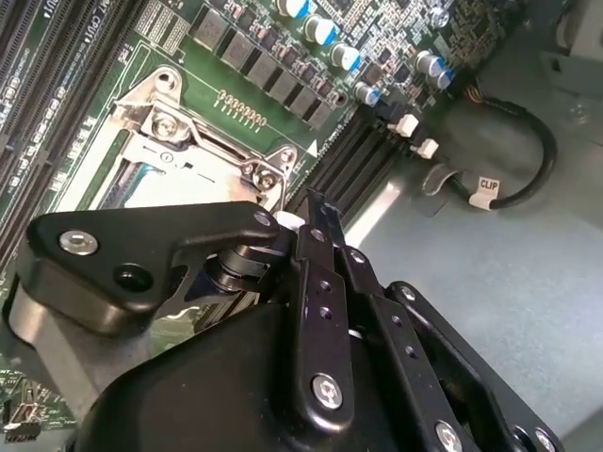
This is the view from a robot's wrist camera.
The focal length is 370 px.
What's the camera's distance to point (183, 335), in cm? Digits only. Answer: 19.5
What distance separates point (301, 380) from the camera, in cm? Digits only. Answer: 6.2
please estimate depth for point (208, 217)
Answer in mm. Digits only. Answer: 97
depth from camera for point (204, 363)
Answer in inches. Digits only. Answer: 2.5
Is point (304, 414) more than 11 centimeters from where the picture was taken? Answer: no
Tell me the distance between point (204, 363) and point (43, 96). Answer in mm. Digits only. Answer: 97
